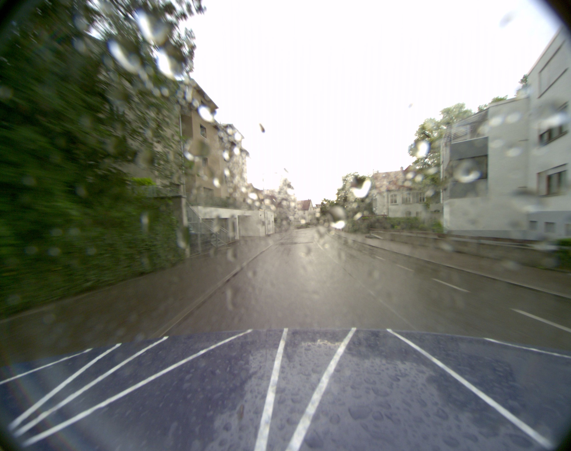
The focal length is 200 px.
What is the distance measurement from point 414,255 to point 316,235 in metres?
18.7

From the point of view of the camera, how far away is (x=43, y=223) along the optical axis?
140 inches

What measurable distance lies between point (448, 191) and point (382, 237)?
642 centimetres

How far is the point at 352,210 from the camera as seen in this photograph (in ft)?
176

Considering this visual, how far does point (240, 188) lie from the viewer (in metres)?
26.7

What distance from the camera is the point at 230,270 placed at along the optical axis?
7280 mm

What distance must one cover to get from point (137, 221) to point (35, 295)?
283cm

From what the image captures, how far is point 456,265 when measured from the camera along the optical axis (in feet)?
23.8

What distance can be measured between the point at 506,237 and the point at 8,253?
841 inches

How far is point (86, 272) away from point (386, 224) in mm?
29190

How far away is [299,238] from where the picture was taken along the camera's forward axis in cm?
2378

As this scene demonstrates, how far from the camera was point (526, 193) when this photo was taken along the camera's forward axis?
41.0 ft

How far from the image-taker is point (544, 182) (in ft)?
35.4

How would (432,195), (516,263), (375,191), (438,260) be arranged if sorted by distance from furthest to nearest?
(375,191), (432,195), (438,260), (516,263)

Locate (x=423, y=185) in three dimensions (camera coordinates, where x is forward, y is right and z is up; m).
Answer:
(27.98, 19.09, 5.94)

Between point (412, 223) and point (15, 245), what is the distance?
3247cm

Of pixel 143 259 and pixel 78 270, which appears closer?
pixel 78 270

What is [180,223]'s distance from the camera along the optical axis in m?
8.67

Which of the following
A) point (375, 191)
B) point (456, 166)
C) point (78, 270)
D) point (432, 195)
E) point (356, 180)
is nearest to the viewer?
point (78, 270)

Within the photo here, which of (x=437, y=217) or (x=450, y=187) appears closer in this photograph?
(x=450, y=187)

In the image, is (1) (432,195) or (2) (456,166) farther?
(1) (432,195)

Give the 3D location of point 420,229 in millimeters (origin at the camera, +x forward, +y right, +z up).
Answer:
(26307, 17596, -224)

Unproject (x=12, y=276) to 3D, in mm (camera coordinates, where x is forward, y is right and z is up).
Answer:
(3298, -4512, -807)
